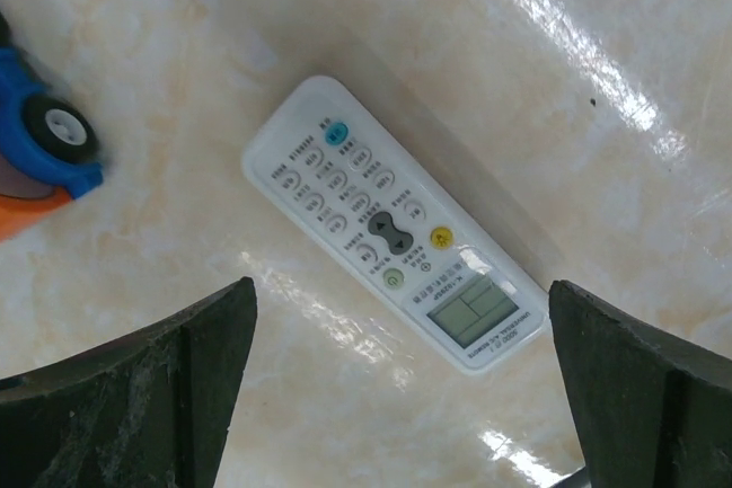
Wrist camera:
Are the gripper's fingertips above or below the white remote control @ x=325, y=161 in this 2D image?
The gripper's fingertips appear below the white remote control @ x=325, y=161 in the 2D image.

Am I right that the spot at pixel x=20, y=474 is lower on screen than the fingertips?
Yes.

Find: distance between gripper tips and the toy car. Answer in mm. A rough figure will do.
I estimate 142mm.

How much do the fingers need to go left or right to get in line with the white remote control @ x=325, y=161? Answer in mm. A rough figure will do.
About 27mm left, I think.

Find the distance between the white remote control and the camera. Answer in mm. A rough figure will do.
174mm, roughly.

